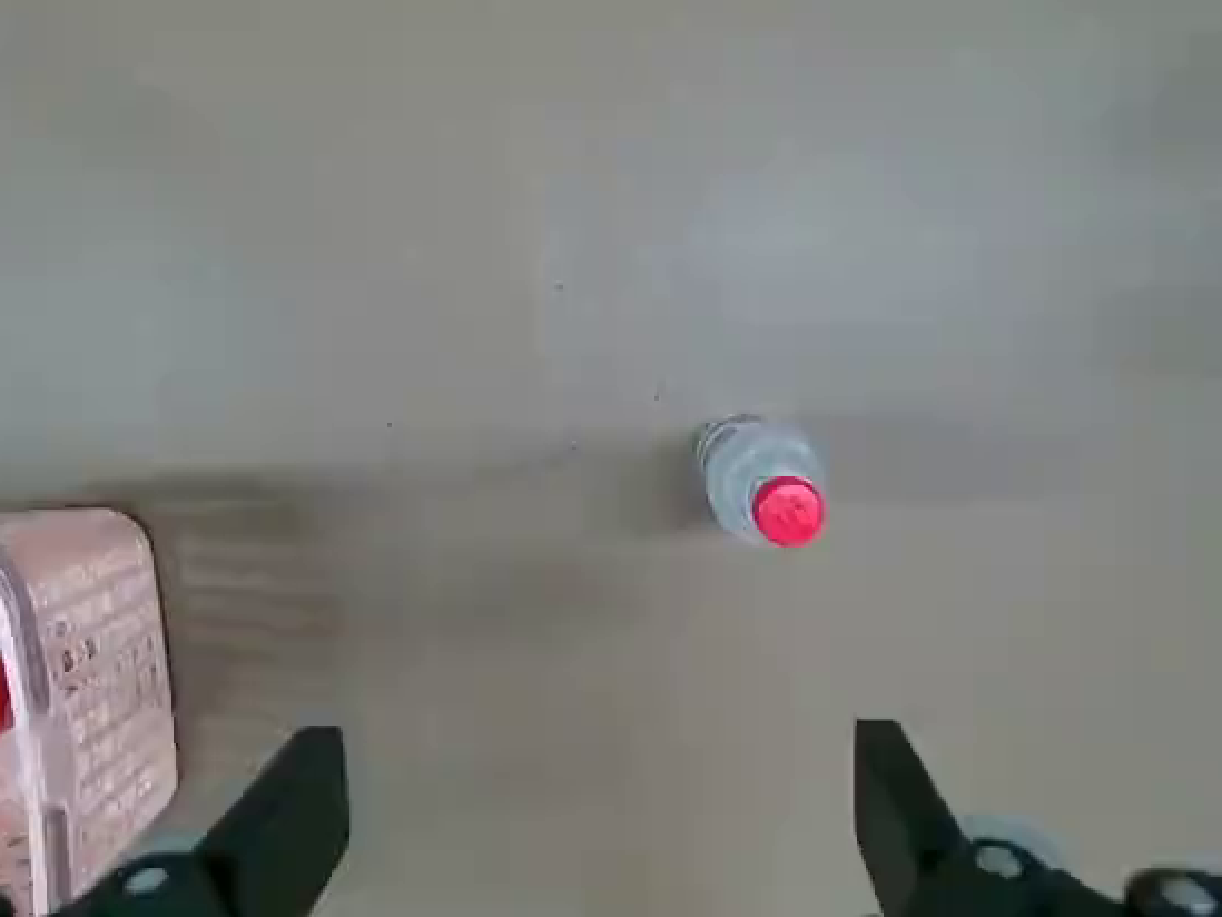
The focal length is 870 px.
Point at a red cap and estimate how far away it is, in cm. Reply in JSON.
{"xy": [789, 506], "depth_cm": 38.9}
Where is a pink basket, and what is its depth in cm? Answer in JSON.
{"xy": [52, 590], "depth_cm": 48.3}
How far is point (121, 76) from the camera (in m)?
0.584
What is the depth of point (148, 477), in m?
0.613
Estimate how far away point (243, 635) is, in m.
0.624
